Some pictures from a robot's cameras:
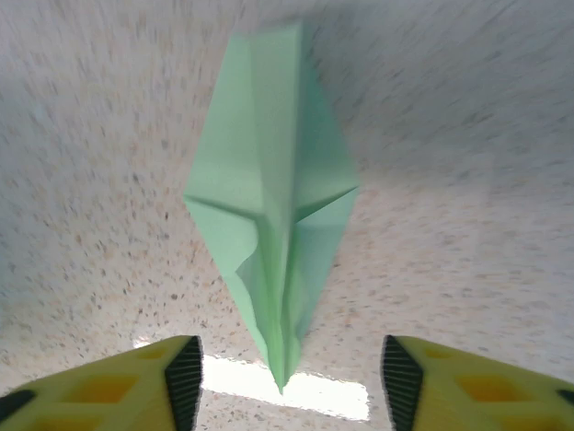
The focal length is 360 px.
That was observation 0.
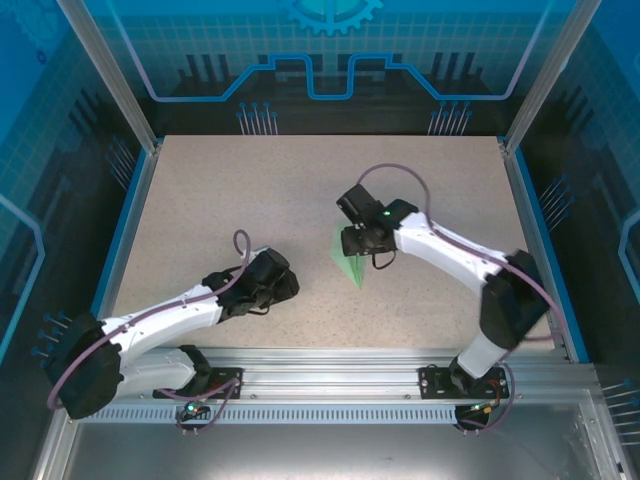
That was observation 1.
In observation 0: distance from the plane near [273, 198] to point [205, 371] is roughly 11 centimetres
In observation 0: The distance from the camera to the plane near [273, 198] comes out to 21 centimetres.
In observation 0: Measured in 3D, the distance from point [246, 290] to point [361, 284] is 7 centimetres.
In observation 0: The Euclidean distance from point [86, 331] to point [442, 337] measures 21 centimetres.
